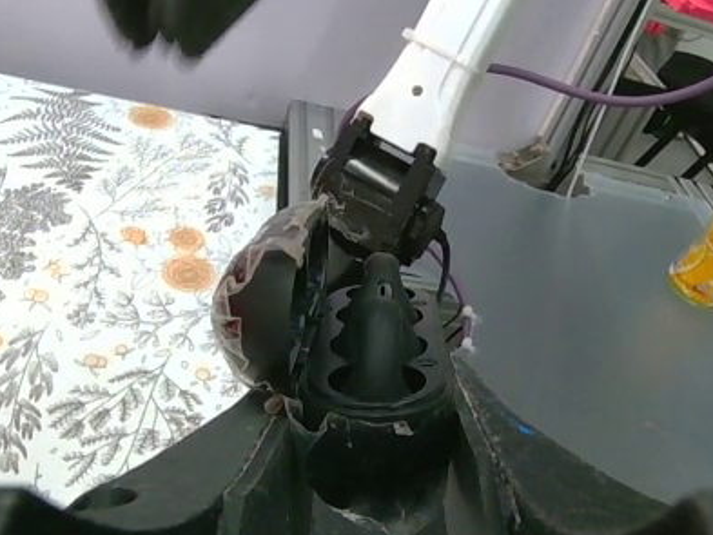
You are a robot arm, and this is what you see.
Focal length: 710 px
- So how far is pixel (376,71) from pixel (89,198)? Give it in inches. No need to be exact.
= 13
- Tell me how far into the scene pixel (519,510) sits, measured from the camera. Give it in inches. No need to be exact.
= 3
- how much further back is pixel (89,198) compared to pixel (95,298)
Give it in inches. No need to be exact.
= 3
- Give me the range from the camera to pixel (376,71). Give it in inches. No need to be exact.
= 30
- Is pixel (64,182) more remote from the camera than pixel (323,138)? True or false?
= False
- what is distance of pixel (706,57) to the camera
Give it in inches. No need to be exact.
= 74
